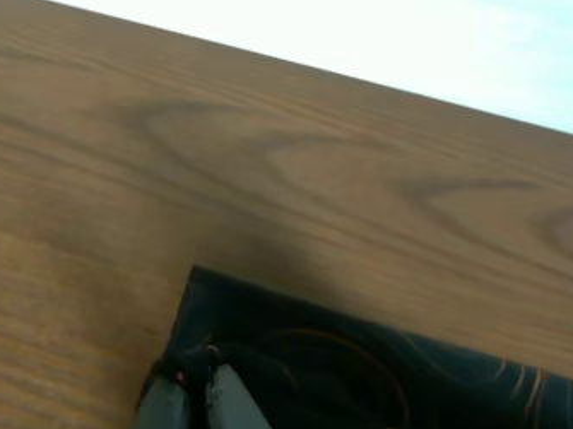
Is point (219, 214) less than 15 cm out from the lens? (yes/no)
No.
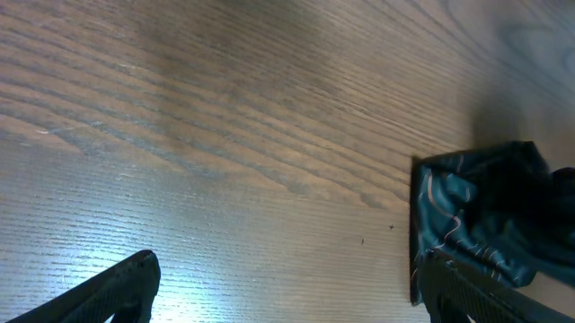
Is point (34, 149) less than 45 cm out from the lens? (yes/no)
Yes.
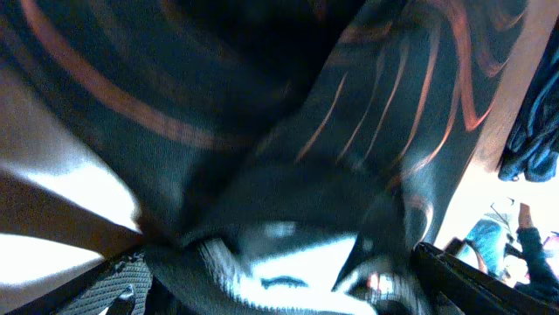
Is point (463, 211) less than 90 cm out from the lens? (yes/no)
Yes.
